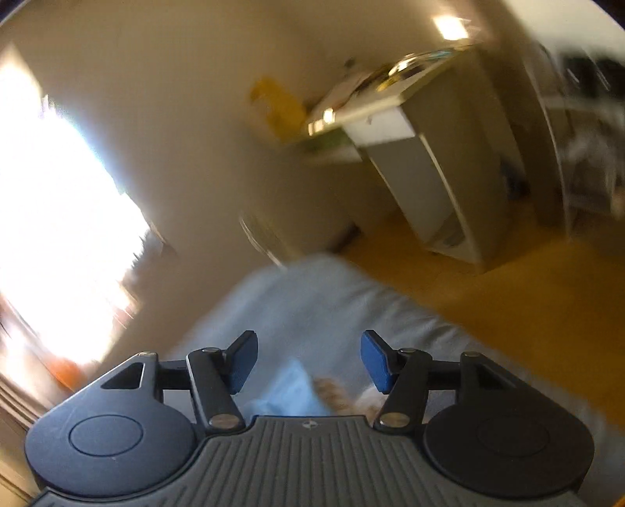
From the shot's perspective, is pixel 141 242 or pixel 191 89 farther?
pixel 141 242

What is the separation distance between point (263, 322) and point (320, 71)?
1273 mm

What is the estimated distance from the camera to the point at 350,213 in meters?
1.53

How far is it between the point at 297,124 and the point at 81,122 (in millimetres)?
1072

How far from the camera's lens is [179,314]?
139.8 cm

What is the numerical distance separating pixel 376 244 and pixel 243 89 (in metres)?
1.05

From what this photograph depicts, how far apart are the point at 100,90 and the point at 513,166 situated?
188.2 cm

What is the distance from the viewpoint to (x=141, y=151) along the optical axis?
111.3 centimetres

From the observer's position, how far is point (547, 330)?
0.65m

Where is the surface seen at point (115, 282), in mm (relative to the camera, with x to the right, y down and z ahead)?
(-1174, 89, 1456)

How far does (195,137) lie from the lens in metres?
1.18

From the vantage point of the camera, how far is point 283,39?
1.13 m

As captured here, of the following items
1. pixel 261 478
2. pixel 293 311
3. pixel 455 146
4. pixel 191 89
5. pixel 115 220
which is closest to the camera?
pixel 261 478

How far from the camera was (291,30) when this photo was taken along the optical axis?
3.661ft

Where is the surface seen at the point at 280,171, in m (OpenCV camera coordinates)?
(-0.152, -0.470, 1.349)

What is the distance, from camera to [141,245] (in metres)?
1.36

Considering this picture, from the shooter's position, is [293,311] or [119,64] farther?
[119,64]

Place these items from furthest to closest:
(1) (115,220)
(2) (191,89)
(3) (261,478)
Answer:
1. (1) (115,220)
2. (2) (191,89)
3. (3) (261,478)

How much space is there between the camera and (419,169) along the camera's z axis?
0.98 m

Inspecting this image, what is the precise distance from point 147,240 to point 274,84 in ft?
3.24

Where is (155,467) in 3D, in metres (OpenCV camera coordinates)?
(-0.030, 0.039, 0.040)

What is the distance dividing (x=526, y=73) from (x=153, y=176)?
1515mm
